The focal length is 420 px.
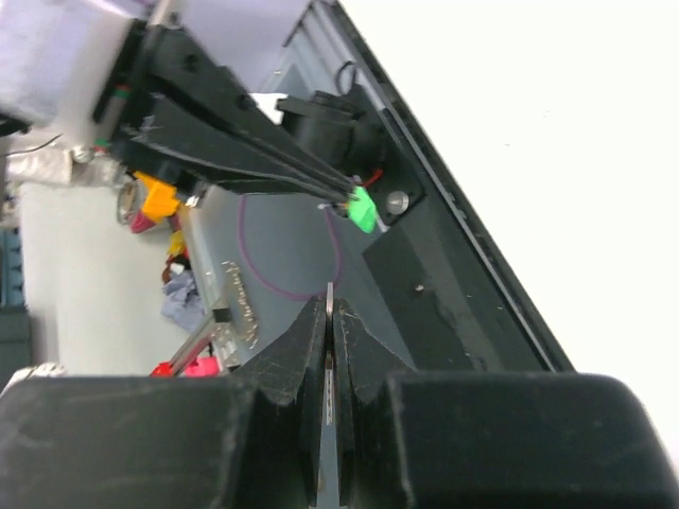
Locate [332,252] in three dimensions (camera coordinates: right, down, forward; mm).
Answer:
(-7, 0, 604)

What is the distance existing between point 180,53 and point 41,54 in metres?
0.062

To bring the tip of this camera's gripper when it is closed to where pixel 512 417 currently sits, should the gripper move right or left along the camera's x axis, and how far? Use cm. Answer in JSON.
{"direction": "right", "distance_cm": 1.6}

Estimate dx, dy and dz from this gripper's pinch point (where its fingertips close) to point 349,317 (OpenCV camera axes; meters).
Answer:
(0.006, -0.001, -0.031)

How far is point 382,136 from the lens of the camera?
51.5 cm

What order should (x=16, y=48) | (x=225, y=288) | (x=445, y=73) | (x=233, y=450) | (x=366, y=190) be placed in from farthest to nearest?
(x=225, y=288), (x=366, y=190), (x=445, y=73), (x=16, y=48), (x=233, y=450)

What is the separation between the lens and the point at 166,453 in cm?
3.0

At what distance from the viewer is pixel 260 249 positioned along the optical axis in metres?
0.747

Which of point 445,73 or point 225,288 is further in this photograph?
point 225,288

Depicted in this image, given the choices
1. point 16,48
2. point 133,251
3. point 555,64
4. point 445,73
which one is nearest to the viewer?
point 16,48

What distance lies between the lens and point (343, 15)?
61.2 centimetres

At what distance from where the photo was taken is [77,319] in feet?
7.082

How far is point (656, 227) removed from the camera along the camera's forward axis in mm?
324

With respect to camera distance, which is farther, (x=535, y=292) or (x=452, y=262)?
(x=452, y=262)

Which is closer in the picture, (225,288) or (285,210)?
(285,210)

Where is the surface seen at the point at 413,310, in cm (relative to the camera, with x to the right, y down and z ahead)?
(9.0, 6.8, 49.6)

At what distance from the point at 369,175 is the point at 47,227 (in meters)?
2.501

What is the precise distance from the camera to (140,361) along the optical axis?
2221 millimetres

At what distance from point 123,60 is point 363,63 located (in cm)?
44.8

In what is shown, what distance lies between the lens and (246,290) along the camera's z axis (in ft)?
2.552

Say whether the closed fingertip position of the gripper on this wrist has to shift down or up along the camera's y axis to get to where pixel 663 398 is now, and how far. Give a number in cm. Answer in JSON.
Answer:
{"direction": "down", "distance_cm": 9.3}

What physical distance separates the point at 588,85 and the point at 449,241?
0.194m

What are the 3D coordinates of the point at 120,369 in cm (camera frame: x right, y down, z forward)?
(-111.9, 60.2, 213.8)

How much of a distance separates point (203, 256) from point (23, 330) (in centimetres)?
157.7

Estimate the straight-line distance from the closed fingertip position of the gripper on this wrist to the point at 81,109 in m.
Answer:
0.126

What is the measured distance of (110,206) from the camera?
2.681 meters

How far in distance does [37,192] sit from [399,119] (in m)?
2.697
